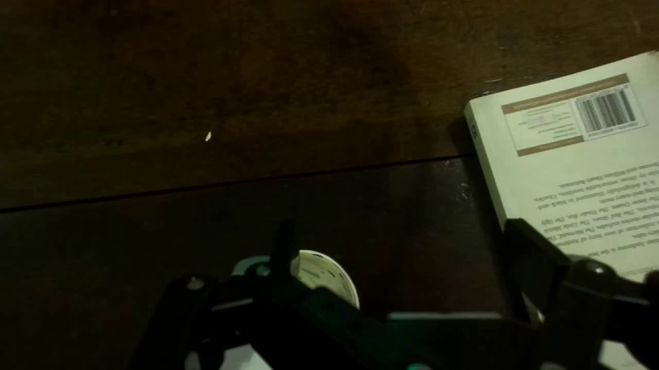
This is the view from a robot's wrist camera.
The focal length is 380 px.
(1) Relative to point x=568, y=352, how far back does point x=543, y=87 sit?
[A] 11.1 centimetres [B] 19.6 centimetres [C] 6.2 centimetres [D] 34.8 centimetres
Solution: B
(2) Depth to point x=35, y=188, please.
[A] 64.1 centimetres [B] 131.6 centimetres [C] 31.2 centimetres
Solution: C
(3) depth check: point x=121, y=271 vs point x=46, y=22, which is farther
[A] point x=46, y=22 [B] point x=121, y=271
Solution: A
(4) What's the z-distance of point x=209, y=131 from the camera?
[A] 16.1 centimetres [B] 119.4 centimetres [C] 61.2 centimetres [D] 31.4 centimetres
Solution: D
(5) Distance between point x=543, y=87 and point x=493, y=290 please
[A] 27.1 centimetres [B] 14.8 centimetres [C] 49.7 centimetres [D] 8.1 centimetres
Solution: B
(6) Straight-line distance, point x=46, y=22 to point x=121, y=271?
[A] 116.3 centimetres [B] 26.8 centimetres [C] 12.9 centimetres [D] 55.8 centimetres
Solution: B
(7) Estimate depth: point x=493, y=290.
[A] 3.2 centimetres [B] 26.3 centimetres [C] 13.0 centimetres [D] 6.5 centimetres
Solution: B
